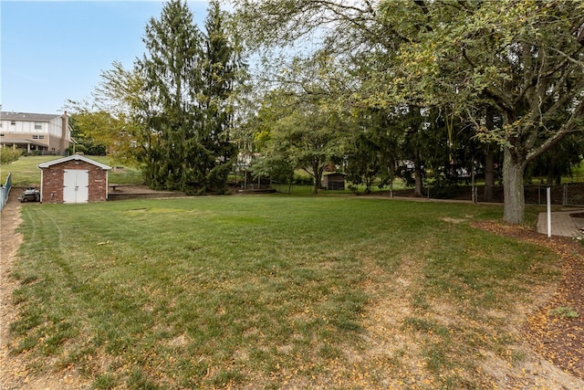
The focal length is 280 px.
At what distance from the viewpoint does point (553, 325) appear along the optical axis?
2.94 meters

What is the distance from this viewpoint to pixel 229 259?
486 centimetres

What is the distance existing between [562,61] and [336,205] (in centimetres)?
838

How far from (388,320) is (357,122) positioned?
14.2 meters

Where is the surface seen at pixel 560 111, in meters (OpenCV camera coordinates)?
(10.00, -3.09, 10.29)

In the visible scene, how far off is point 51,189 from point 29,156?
25.9 m

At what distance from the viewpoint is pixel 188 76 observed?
21531mm

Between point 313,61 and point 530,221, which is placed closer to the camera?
point 313,61

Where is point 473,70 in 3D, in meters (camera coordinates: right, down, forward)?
(3.20, -2.19, 4.89)

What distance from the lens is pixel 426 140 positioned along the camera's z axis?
14930 millimetres

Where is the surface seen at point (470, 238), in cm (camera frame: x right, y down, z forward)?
(408, 100, 632)

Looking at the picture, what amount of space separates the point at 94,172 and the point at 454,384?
19.2 meters

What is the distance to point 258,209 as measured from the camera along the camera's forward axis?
1125cm

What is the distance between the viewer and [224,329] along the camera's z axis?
280cm

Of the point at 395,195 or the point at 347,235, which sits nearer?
the point at 347,235

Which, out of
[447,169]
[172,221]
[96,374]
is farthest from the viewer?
[447,169]

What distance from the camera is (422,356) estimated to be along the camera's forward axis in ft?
7.98

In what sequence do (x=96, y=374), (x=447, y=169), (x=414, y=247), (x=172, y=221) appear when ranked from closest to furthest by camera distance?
1. (x=96, y=374)
2. (x=414, y=247)
3. (x=172, y=221)
4. (x=447, y=169)

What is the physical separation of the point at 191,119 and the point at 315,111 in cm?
1539

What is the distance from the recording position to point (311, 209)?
36.8ft

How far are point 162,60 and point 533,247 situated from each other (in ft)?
78.7

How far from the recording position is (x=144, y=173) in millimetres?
21469

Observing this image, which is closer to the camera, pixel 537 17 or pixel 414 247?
pixel 537 17
